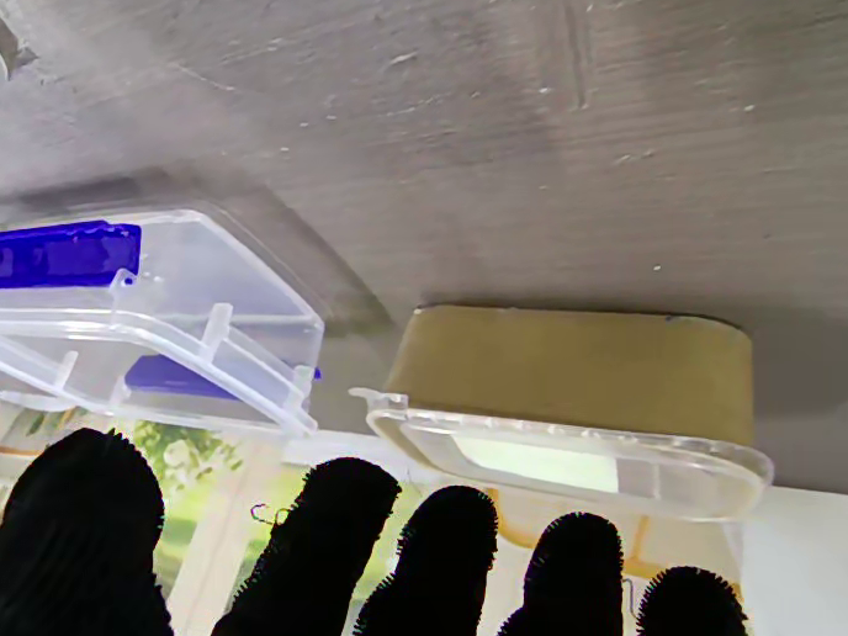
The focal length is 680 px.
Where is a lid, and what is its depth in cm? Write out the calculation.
Pixel: (725, 477)
Opposite edges: (376, 432), (763, 489)
Apparent size = √((763 - 376)² + (489 - 432)²) = 391 px
True size ≈ 16.0 cm
Distance from the camera = focal length × true size / apparent size = 680 × 16.0 / 391 = 27.8 cm
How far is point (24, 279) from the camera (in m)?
0.317
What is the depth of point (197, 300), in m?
0.293
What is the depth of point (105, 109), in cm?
25.4
